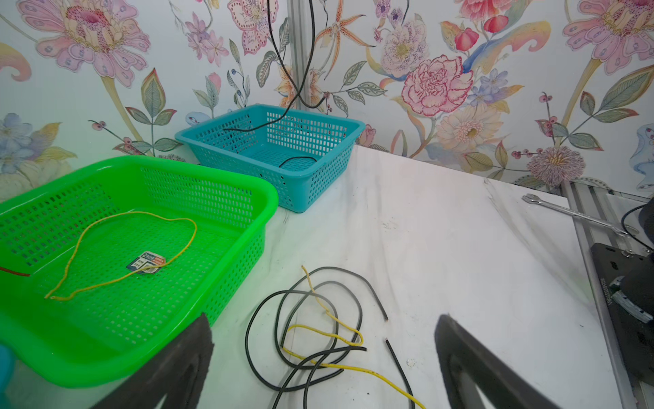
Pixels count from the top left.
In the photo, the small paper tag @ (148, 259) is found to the left of the gripper.
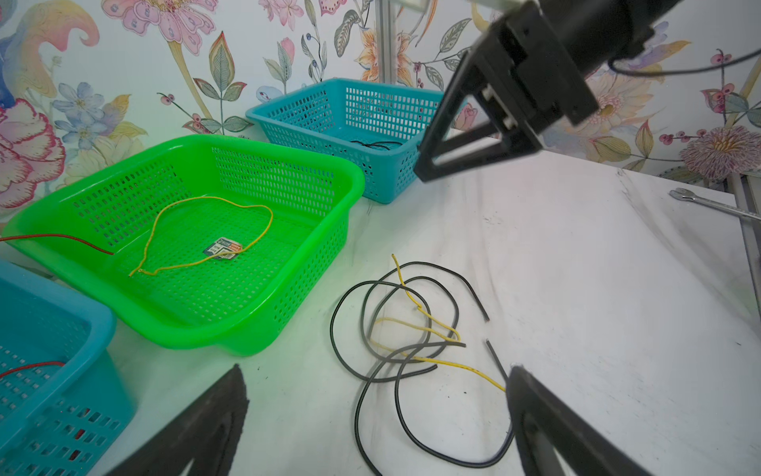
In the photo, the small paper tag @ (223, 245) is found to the left of the gripper.
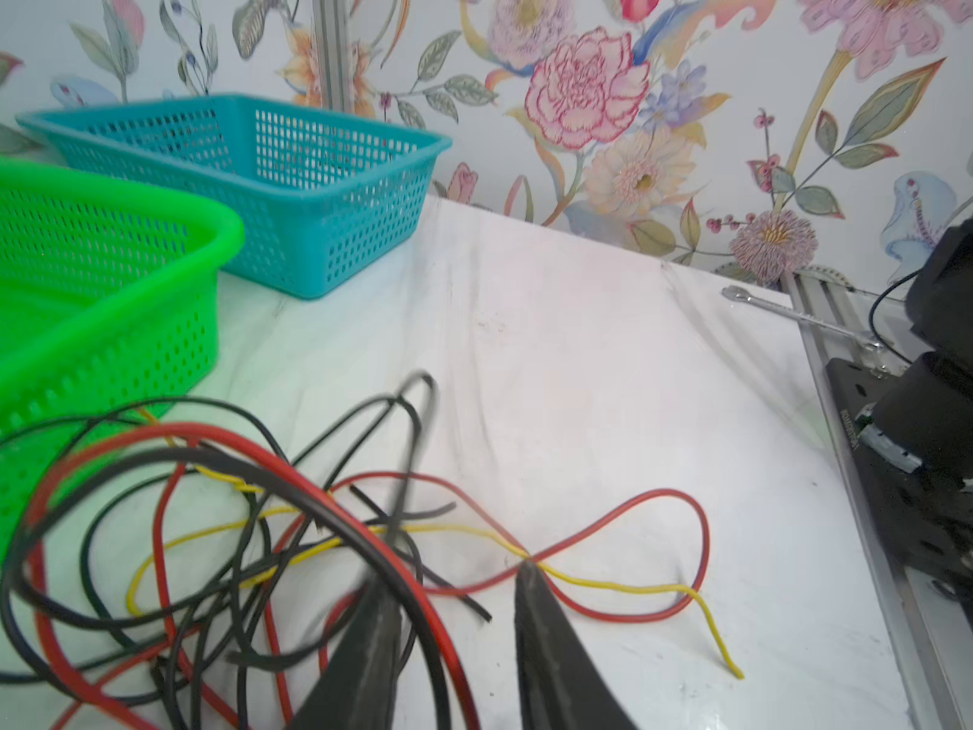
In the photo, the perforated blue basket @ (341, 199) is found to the left of the gripper.
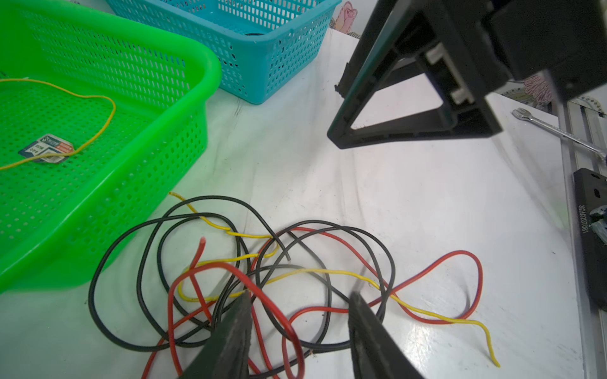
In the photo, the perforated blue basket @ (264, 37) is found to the left of the gripper.
